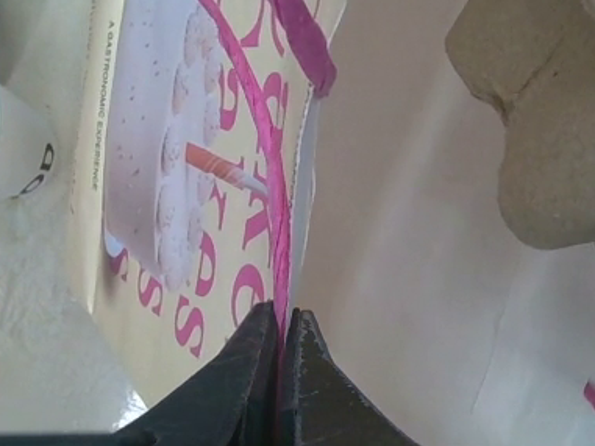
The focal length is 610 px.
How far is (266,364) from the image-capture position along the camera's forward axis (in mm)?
105

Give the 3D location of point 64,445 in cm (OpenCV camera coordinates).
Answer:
(-1.3, 1.2, 3.3)

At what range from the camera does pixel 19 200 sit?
0.425 metres

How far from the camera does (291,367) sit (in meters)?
0.103

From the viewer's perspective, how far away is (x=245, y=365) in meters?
0.101

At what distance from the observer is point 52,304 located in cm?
42.3

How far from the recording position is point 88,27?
426 millimetres

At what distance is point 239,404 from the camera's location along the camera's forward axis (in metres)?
0.085

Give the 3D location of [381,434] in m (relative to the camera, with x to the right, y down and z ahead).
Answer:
(0.010, 0.026, 0.075)

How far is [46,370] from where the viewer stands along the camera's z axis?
0.422 meters

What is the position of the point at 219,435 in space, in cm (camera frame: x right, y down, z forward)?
(-0.9, 2.5, 7.3)

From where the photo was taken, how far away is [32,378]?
1.385ft
